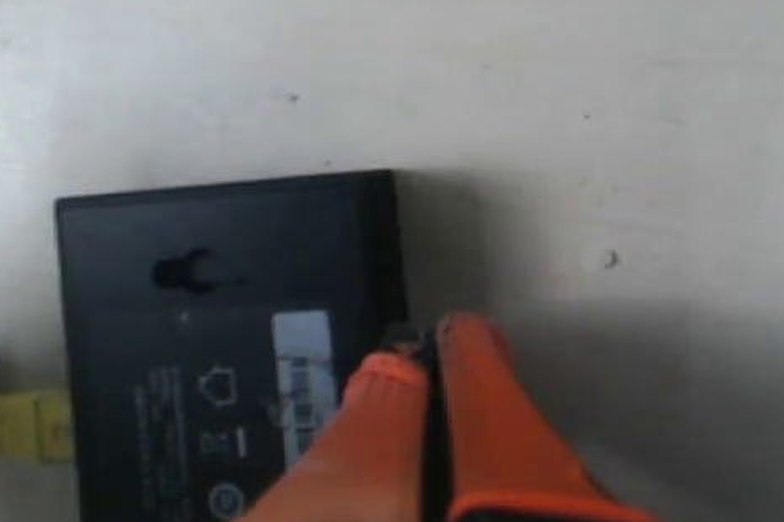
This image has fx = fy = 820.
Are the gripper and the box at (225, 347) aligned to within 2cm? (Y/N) N
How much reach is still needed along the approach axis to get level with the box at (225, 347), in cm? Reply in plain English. Along the tool axis, the box at (225, 347) sits beyond the tool tip by 0.6cm.
